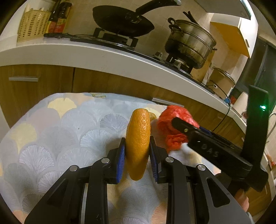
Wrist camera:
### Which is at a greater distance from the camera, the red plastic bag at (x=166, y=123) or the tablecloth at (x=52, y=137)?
the red plastic bag

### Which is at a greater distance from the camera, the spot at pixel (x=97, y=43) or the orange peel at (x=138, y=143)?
the spot at pixel (x=97, y=43)

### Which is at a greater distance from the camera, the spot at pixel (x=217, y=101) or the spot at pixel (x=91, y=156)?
the spot at pixel (x=217, y=101)

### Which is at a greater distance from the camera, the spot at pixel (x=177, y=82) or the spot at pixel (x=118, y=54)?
the spot at pixel (x=177, y=82)

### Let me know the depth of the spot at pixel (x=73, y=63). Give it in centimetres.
18.2 centimetres

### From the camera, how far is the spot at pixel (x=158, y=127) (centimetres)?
19.2 centimetres

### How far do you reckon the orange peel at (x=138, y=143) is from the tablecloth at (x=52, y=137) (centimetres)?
12.3 centimetres

